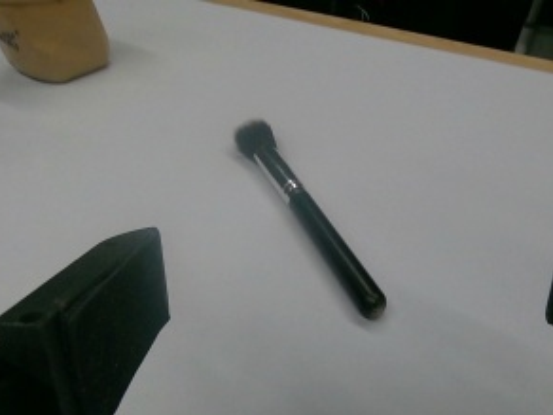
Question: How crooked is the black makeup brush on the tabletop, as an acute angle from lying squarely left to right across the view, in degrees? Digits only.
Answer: 65

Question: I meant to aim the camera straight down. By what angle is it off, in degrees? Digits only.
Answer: 50

